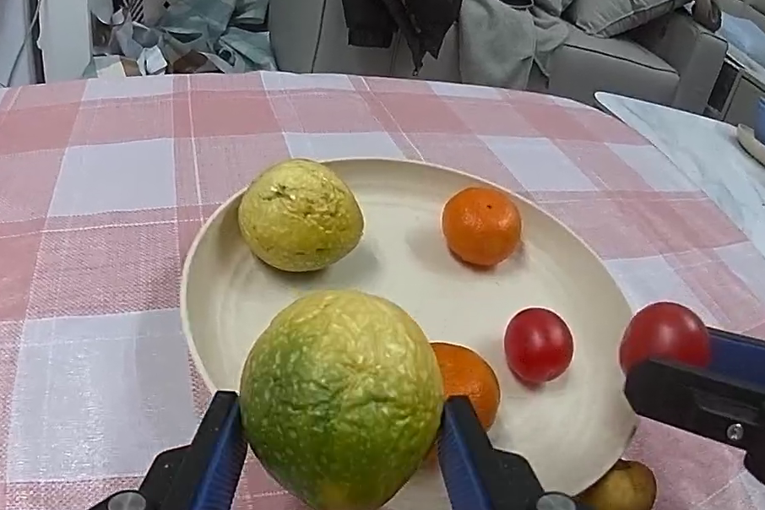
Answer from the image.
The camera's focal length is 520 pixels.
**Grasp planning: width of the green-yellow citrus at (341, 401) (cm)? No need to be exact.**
4cm.

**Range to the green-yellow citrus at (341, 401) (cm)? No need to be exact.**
10cm.

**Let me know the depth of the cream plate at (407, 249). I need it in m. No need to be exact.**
0.26m.

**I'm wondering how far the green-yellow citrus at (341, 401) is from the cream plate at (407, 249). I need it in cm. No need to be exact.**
17cm.

